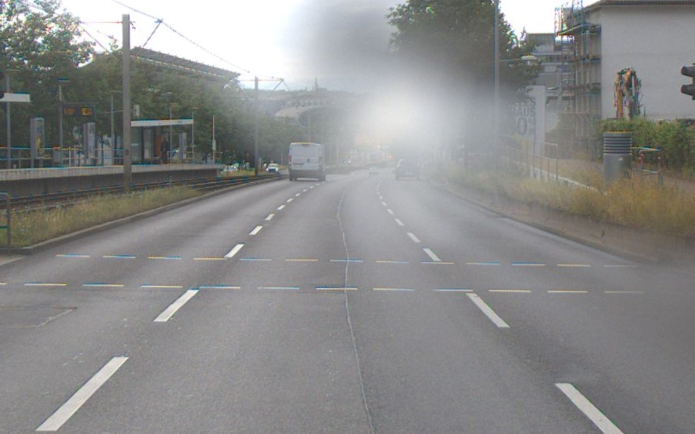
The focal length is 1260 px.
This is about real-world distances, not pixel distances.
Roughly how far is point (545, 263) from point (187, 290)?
634cm

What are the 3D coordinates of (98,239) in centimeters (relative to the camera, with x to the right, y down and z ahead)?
(-449, 39, 2276)

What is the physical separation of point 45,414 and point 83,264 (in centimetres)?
1032

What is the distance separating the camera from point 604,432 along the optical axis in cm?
725

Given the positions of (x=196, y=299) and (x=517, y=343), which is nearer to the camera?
(x=517, y=343)

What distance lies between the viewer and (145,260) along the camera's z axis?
61.3ft

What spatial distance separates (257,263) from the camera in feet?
60.4

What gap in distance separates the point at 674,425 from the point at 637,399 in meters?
0.76

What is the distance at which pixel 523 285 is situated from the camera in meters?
15.6

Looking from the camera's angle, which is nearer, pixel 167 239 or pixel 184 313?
pixel 184 313

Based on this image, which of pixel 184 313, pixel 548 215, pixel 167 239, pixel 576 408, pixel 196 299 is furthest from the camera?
pixel 548 215

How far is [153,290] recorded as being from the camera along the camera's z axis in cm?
1462

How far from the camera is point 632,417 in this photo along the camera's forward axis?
25.1 feet

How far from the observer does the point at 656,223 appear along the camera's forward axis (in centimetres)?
2151

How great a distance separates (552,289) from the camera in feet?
49.6

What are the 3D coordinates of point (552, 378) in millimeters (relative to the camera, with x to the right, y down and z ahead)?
(1452, 1085, 8984)

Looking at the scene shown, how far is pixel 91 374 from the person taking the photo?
908 cm

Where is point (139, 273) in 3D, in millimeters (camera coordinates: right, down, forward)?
(-2762, 713, 16859)

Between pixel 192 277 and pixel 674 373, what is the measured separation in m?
8.22

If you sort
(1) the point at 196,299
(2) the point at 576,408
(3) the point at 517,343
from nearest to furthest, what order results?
(2) the point at 576,408, (3) the point at 517,343, (1) the point at 196,299

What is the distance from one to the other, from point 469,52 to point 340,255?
50210 millimetres

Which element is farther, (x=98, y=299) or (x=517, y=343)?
(x=98, y=299)

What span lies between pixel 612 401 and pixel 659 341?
2881mm
